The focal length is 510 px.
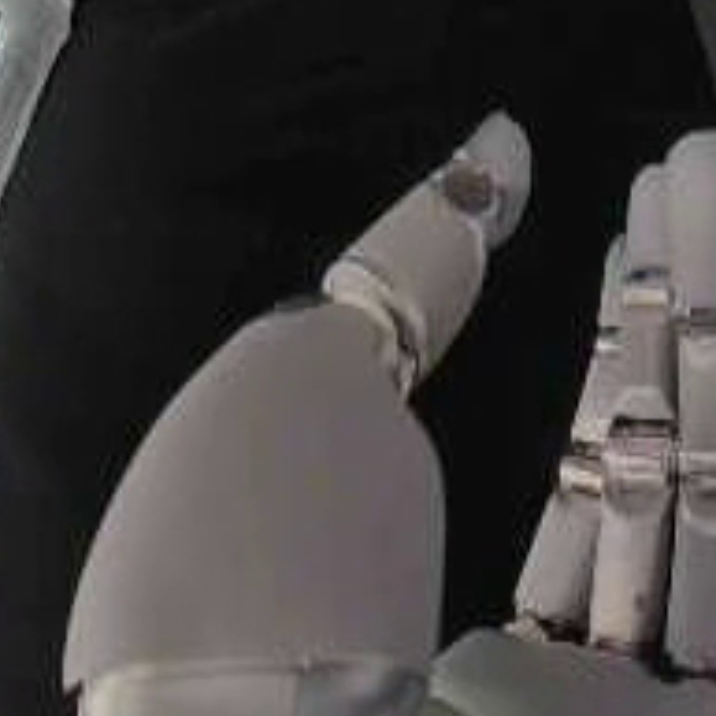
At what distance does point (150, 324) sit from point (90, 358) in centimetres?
18.4

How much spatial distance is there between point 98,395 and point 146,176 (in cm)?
43.1

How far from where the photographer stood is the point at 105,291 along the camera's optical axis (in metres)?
1.128

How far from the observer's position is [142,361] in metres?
1.028

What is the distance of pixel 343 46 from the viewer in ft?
3.269

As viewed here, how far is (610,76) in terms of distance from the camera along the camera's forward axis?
2.330ft

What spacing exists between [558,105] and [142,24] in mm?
1276

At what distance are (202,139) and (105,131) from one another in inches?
16.00

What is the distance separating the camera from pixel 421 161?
0.849 meters

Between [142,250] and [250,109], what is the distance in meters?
0.350

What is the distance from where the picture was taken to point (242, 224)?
3.309 feet

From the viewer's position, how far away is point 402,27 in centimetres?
93.2

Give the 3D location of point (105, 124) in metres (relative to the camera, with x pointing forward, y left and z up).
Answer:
(1.314, 0.740, 0.512)

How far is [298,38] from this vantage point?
1.062 m

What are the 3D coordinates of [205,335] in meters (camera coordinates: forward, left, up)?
(0.975, 0.299, 0.034)

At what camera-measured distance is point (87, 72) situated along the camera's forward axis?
1.447m

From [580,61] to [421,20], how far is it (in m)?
0.336

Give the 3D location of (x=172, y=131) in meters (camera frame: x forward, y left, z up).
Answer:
(1.180, 0.476, 0.436)
